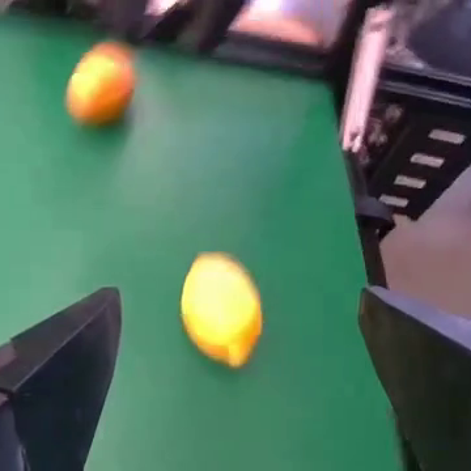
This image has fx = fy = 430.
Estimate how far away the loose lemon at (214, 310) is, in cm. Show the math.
Actual span ≈ 5.2 cm
Opposite edges: (181, 310), (261, 310)
Span in the image = 261 - 181 = 80 px
Distance = focal length * actual span / span in the image = 430 * 5.2 / 80 = 27.9 cm
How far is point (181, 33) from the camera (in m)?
0.49
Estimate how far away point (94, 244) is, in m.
0.32
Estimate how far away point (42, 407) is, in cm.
6.8
